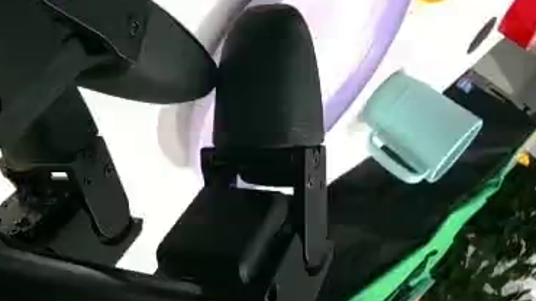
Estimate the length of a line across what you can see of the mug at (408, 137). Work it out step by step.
Physical span: about 9.3 cm
Edge pixels: (387, 170), (438, 93)
Span in pixels = sqrt((438 - 387)^2 + (170 - 93)^2) = 92 px
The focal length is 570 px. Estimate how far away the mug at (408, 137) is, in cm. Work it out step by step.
Depth = focal length * physical span / span in pixels = 570 * 9.3 / 92 = 57.6 cm
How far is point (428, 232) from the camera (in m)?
1.025
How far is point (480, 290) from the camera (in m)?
4.163
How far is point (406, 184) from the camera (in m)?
1.052
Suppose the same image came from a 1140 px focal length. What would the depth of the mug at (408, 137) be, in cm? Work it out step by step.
Depth = focal length * physical span / span in pixels = 1140 * 9.3 / 92 = 115.2 cm
